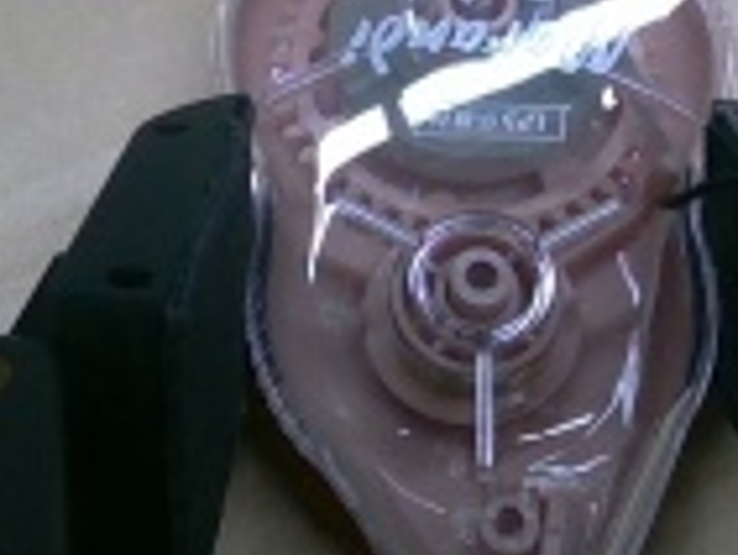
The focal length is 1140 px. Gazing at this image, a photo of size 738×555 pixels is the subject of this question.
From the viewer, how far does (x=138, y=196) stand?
0.271 ft

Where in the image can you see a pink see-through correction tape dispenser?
(473,34)

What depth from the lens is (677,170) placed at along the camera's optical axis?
9.7 centimetres

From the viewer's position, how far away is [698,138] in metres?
0.098

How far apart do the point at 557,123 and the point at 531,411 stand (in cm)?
2.5

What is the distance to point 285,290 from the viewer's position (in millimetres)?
94

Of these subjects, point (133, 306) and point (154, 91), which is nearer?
point (133, 306)

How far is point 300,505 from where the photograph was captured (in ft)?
0.306

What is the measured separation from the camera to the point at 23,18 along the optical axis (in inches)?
5.18

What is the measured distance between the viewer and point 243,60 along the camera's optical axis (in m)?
0.105

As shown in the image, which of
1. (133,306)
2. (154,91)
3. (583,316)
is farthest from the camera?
(154,91)

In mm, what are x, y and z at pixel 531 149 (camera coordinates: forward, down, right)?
(96, -11, 14)

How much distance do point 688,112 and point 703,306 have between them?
0.018 m

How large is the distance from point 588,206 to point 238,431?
0.034 meters

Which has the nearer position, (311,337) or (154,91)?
(311,337)

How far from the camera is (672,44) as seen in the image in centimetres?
10.2

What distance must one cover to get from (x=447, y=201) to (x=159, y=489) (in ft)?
0.113

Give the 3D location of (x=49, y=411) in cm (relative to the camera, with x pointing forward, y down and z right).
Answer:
(6.5, 0.7, -1.8)
